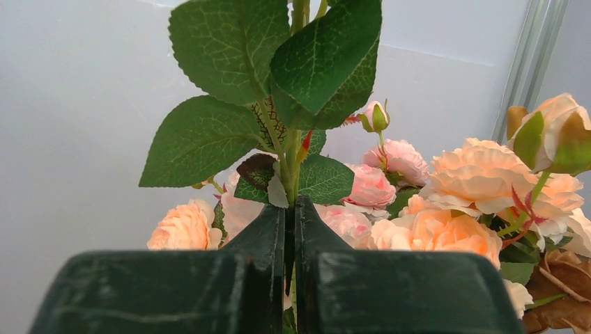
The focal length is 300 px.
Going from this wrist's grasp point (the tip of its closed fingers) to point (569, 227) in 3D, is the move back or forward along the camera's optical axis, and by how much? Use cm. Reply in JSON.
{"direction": "forward", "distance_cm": 3.5}

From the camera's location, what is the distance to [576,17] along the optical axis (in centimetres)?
39.8

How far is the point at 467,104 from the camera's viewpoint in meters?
0.46

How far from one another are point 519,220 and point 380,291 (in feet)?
0.48

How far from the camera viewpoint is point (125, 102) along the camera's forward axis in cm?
38.0

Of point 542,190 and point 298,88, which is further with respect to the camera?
point 542,190

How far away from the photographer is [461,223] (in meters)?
0.16

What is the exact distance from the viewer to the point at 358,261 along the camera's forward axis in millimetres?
34

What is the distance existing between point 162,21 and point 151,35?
0.02 meters

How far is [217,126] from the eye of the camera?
0.321 feet

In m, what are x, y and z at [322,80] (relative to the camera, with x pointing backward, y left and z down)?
(-0.081, -0.007, -0.023)

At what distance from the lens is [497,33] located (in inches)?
17.24

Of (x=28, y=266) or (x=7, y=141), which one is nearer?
(x=7, y=141)

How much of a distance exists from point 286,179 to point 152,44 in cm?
34.6

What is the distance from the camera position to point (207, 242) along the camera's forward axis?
0.22 meters

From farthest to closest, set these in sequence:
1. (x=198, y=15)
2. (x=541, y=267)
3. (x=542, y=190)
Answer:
(x=541, y=267) > (x=542, y=190) > (x=198, y=15)

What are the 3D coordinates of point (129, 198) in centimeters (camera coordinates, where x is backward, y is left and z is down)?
(-40.8, 22.9, 4.2)

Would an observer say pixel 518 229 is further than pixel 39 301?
No

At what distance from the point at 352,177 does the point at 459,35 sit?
40.3cm

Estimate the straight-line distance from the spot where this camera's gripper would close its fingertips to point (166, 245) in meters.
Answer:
0.11

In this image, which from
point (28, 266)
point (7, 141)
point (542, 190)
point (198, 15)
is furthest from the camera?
point (28, 266)

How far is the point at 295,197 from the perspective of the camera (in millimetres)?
124

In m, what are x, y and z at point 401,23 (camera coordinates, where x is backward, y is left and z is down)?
(-0.410, -0.142, -0.199)

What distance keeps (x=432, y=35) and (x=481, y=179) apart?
0.35 m

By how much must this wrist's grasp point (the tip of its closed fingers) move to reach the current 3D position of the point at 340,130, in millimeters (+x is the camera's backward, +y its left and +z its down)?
(-287, -65, -71)

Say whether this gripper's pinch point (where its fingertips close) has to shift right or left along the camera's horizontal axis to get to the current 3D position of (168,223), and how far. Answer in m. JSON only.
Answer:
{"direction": "left", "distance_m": 0.091}

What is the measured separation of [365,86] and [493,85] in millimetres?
469
